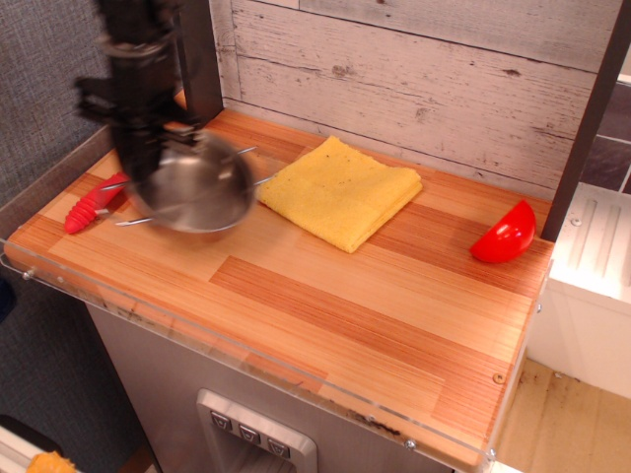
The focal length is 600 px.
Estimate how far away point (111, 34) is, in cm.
38.0
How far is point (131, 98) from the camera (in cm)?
40.9
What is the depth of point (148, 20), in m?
0.377
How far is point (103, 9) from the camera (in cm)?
36.9
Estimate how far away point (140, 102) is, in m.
0.409
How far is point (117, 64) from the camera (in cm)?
39.5
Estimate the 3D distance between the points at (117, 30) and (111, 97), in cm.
5.6
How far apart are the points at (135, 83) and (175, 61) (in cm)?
4.2
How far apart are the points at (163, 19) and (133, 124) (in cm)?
8.5
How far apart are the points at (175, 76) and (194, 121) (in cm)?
4.9
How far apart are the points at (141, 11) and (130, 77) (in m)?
0.047
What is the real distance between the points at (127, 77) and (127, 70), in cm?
0.5
